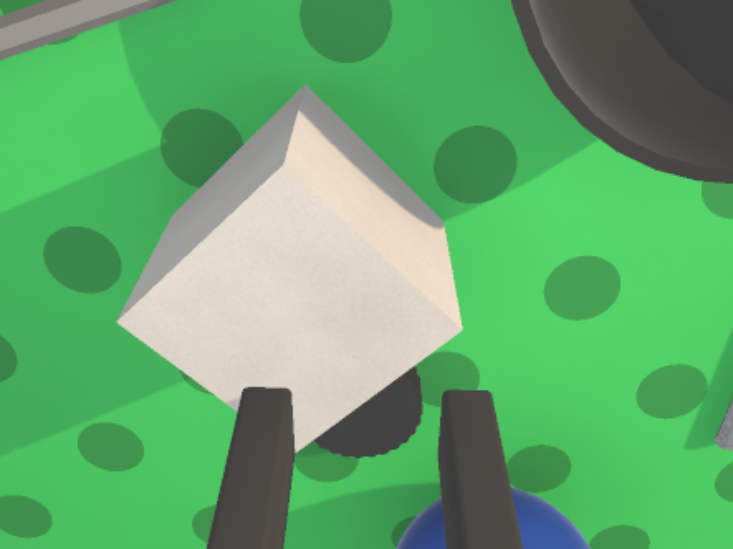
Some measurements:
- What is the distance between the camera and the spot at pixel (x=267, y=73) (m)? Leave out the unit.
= 0.183
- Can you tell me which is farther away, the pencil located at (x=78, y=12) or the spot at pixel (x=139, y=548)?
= spot at pixel (x=139, y=548)
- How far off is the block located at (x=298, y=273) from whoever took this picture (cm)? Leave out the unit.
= 15.1
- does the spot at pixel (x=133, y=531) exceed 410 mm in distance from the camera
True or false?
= false
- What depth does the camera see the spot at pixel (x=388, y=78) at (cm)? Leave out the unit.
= 18.3
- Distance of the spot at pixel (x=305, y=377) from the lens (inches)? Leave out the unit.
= 6.5
